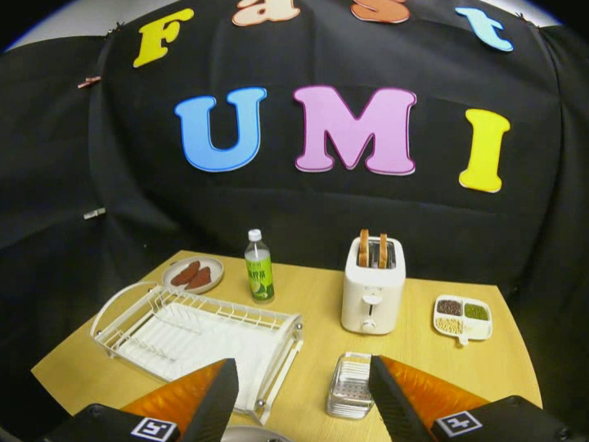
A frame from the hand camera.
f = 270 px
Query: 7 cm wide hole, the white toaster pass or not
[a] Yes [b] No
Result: b
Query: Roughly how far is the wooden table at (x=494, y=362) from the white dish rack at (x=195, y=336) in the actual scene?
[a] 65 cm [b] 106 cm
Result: a
